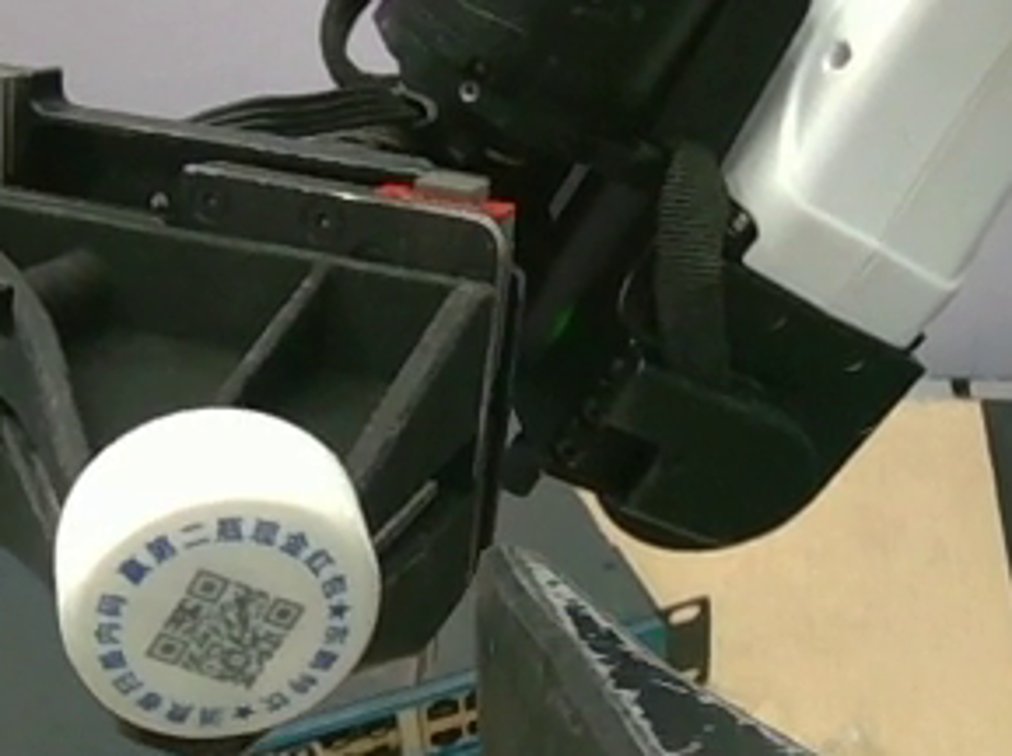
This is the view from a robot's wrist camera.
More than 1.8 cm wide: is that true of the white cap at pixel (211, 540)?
Yes.

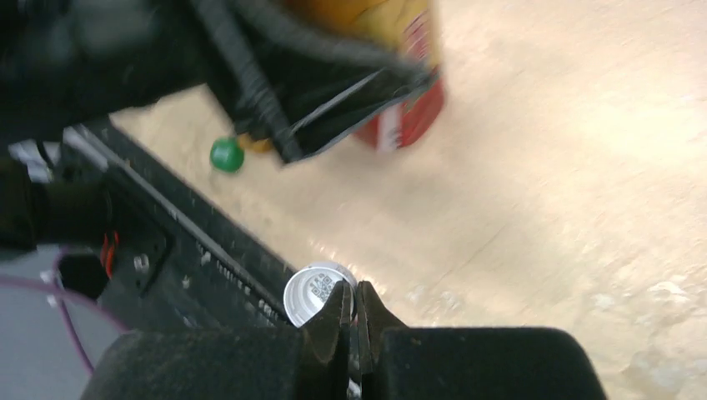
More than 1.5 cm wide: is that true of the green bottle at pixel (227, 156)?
Yes.

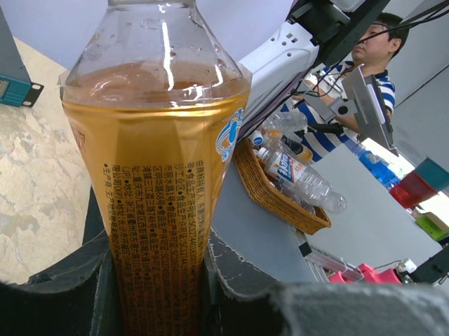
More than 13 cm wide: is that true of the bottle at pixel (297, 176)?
No.

